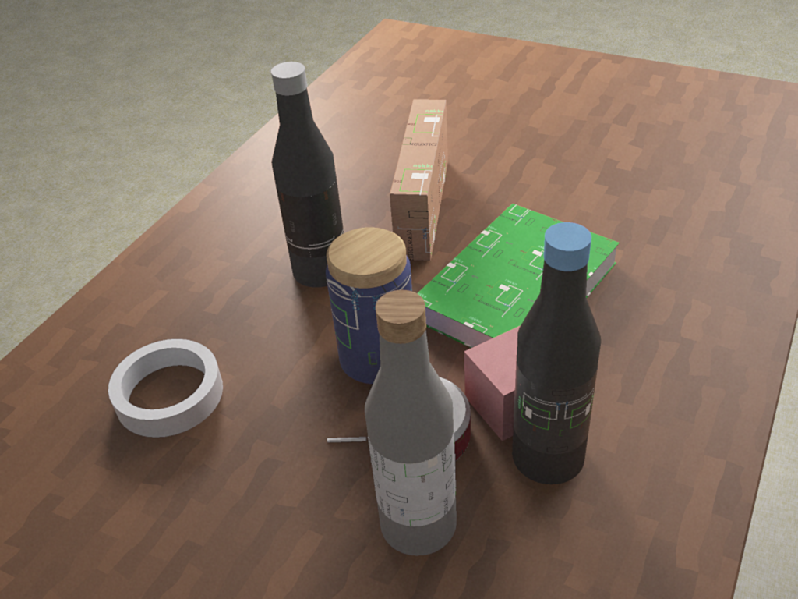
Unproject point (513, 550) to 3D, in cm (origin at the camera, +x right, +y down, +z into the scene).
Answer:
(8.7, 19.0, 64.5)

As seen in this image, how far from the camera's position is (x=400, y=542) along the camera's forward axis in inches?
25.18

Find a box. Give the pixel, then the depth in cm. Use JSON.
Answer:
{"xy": [420, 178], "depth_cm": 87.0}

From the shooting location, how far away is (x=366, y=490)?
693 millimetres

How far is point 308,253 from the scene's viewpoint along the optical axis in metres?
0.854

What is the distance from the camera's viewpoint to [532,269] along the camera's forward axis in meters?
0.842

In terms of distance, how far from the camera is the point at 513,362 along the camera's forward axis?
2.325ft

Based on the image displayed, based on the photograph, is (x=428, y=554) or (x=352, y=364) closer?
(x=428, y=554)

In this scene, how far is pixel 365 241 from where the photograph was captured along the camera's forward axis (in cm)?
72.2

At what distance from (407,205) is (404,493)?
352mm

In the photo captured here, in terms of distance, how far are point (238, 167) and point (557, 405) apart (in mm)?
596

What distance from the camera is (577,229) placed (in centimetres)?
55.8

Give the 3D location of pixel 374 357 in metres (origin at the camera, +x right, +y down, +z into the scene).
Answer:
(-0.022, 0.051, 0.748)

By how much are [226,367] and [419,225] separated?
24.3 cm

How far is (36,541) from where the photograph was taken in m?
0.677

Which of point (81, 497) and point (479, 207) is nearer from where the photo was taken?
point (81, 497)

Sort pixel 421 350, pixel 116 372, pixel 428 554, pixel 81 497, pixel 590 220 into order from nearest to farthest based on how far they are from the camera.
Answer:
pixel 421 350, pixel 428 554, pixel 81 497, pixel 116 372, pixel 590 220

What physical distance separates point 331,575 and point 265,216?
47.1 cm
